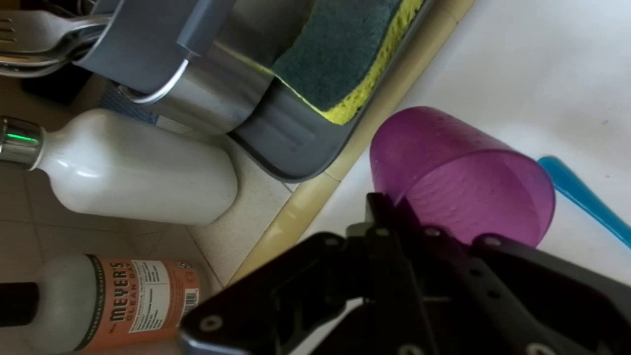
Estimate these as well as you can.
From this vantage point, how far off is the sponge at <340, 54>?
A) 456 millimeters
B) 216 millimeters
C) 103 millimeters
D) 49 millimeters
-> B) 216 millimeters
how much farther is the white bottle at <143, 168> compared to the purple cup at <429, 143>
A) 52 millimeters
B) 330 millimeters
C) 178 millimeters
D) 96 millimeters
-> D) 96 millimeters
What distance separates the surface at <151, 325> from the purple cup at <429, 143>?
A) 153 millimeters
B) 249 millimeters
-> B) 249 millimeters
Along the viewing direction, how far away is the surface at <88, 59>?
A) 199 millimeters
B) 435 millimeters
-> A) 199 millimeters
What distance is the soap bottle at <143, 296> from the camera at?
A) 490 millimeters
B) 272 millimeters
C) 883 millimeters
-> B) 272 millimeters
